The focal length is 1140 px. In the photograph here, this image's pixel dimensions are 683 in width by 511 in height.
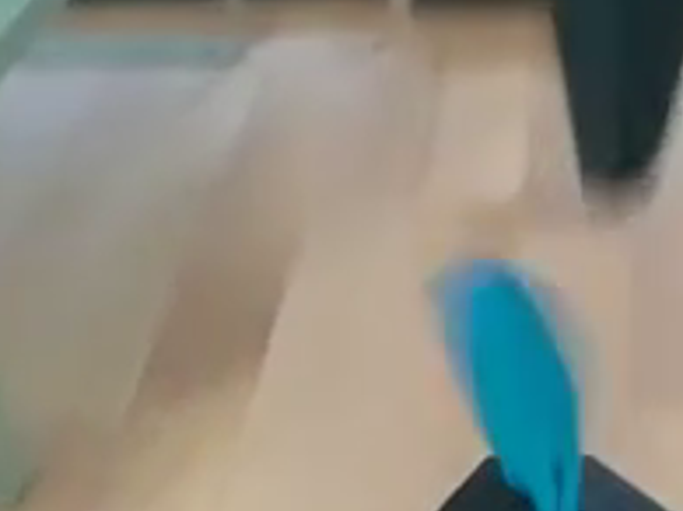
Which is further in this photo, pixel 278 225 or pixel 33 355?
pixel 278 225

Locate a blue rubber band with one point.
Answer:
(520,428)

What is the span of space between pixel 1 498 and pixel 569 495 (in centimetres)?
35.0

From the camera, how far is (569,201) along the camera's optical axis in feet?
1.601

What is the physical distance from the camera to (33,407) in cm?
44.1

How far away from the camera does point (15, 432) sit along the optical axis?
1.307ft

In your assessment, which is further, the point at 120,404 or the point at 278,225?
the point at 278,225

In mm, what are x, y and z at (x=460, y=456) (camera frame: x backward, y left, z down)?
(-392, -42, 70)

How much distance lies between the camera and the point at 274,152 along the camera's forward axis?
1.794 feet

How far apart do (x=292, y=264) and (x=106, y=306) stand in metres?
0.079

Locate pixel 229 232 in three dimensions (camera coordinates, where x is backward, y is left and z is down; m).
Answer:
(-0.505, 0.048, -0.009)

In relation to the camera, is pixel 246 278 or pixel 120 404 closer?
pixel 120 404

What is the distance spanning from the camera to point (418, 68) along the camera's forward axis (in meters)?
0.583

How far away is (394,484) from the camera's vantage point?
387 millimetres

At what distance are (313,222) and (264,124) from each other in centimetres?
8.4

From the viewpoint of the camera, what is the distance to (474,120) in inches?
21.41

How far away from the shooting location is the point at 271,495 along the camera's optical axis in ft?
1.288

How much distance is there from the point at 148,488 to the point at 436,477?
0.102 metres
